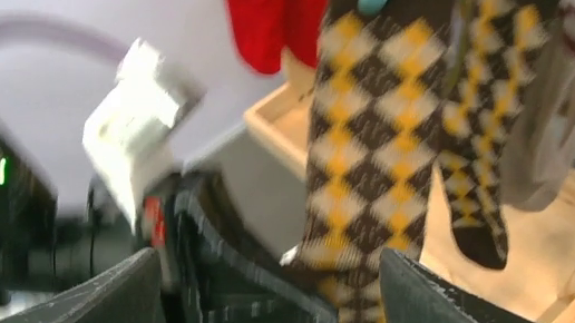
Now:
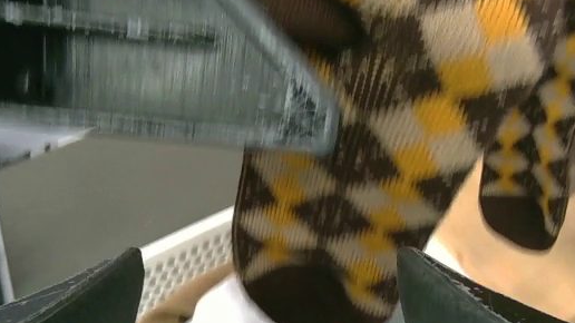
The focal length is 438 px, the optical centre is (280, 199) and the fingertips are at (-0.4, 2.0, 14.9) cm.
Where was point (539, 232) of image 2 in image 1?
[498, 256]
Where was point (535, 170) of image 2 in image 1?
[484, 214]
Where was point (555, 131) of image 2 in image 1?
[488, 193]
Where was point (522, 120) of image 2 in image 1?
[467, 180]
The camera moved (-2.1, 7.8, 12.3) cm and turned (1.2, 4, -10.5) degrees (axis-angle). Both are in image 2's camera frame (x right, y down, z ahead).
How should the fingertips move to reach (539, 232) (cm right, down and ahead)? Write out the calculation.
Match in image 1: (498, 256)
Lens distortion: small
Corrected for the turn = (498, 256) rotated by (-1.2, -4, 10.5) degrees = (448, 298)
Parallax in x = 448 - 539 = -91 px
Pixels from centre = 448 - 280 = 168 px
Depth = (focal length * move right - pixels from centre * move ahead) / parallax = (438 * (-2.1) - 168 * 12.3) / (-91) = (-919.8 - 2066.4) / (-91) = -2986.2 / (-91) = 32.8 cm
Right of the camera ~ 19.6 cm
Down from the camera ~ 2.5 cm
Offset = (right, down, depth) - fingertips = (19.6, 2.5, 32.8) - (-0.4, 2.0, 14.9) = (20.0, 0.5, 17.9) cm
Between the fingers? no
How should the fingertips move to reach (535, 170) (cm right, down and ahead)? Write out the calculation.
Match in image 1: (484, 214)
Lens distortion: small
Corrected for the turn = (484, 214) rotated by (-1.2, -4, 10.5) degrees = (442, 256)
Parallax in x = 442 - 535 = -93 px
Pixels from centre = 442 - 280 = 162 px
Depth = (focal length * move right - pixels from centre * move ahead) / parallax = (438 * (-2.1) - 162 * 12.3) / (-93) = (-919.8 - 1992.6) / (-93) = -2912.4 / (-93) = 31.3 cm
Right of the camera ~ 18.4 cm
Down from the camera ~ -2.1 cm
Offset = (right, down, depth) - fingertips = (18.4, -2.1, 31.3) - (-0.4, 2.0, 14.9) = (18.8, -4.1, 16.4) cm
Between the fingers? no
